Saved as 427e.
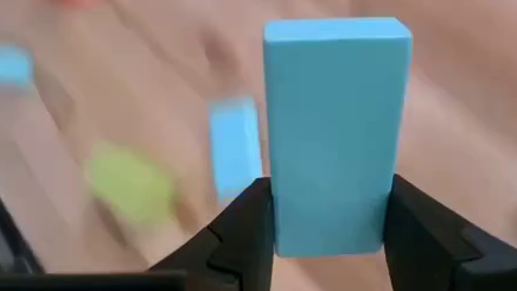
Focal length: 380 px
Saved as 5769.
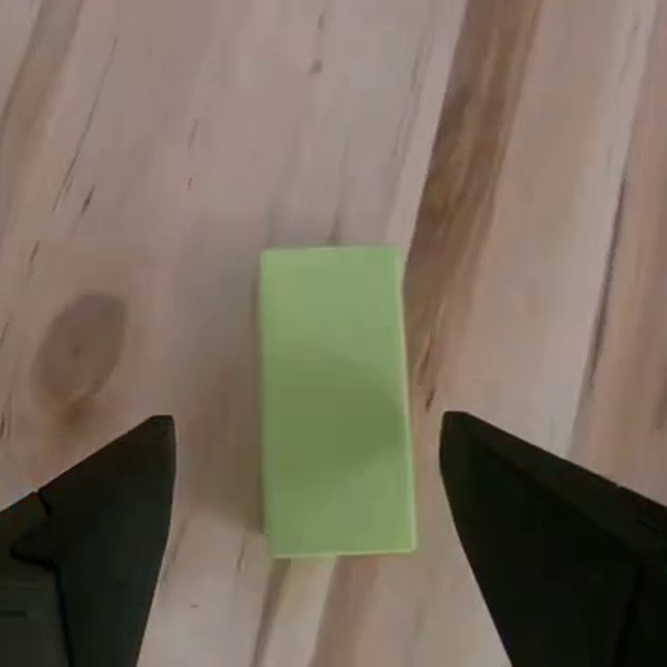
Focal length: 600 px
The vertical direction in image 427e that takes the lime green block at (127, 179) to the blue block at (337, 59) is up.
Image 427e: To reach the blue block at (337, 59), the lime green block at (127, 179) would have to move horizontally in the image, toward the right.
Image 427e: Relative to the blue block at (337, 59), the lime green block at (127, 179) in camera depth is farther.
